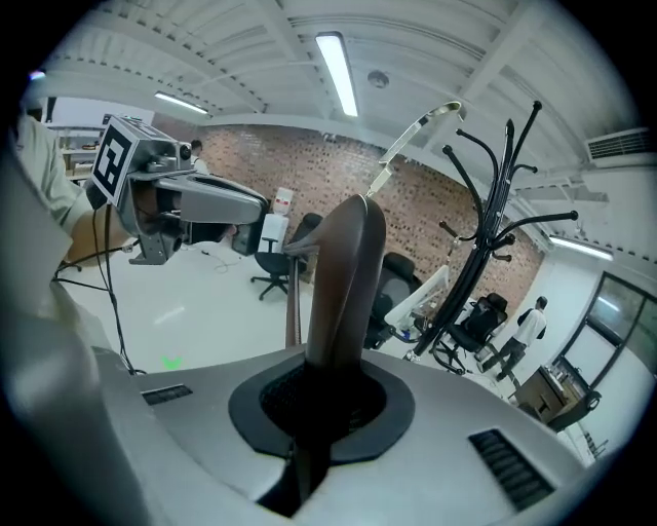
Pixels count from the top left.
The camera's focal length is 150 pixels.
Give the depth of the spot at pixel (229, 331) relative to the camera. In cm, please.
174.7 cm.

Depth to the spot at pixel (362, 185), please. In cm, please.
327.9 cm.

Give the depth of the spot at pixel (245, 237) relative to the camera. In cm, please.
357.0 cm.

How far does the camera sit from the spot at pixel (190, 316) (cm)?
164.5 cm.

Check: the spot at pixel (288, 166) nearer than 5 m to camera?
Yes.

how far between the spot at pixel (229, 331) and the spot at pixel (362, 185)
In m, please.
3.682 m.

